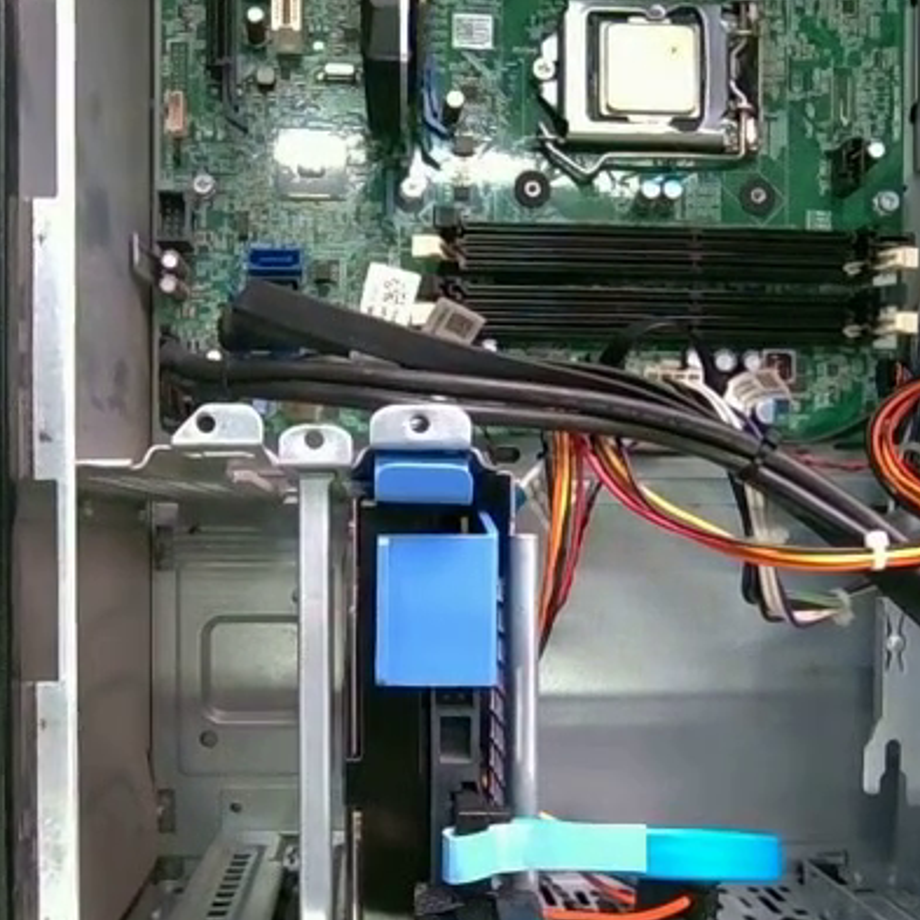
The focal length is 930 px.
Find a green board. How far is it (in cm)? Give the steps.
Pixel: (829, 38)
Endpoints: (158, 165), (902, 165)
Apparent span = 902 − 158 = 744 px
Real span ≈ 24.4 cm
Depth = focal length × real span / apparent span = 930 × 24.4 / 744 = 30.5 cm
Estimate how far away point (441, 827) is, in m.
0.16
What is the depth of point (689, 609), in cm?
32.0
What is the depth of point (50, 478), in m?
0.14
